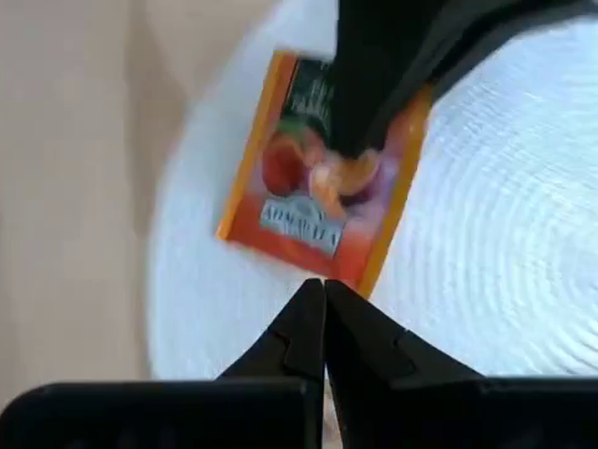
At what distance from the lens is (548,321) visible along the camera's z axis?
0.508ft

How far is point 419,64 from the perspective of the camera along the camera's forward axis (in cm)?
10.3

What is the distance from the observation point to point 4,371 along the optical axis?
5.48 inches

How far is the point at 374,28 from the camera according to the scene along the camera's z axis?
98 millimetres

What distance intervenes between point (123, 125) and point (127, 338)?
8.3 centimetres

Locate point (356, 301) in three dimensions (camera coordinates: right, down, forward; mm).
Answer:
(13, 17, 89)

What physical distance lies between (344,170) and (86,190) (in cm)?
10.2

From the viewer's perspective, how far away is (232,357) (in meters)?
0.144

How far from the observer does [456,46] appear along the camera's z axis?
4.41 inches

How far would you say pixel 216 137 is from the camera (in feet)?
0.525

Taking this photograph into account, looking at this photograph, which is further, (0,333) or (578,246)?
(578,246)

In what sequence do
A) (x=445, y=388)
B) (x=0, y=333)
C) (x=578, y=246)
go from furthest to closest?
1. (x=578, y=246)
2. (x=0, y=333)
3. (x=445, y=388)

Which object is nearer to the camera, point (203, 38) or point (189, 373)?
point (189, 373)

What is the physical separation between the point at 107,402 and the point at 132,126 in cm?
14.6

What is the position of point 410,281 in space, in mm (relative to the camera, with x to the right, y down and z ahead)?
(42, 21, 154)

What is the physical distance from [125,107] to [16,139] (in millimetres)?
44

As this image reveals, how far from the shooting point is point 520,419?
0.118 ft

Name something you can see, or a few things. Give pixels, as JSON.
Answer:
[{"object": "red-orange tea packet", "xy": [308, 187]}]
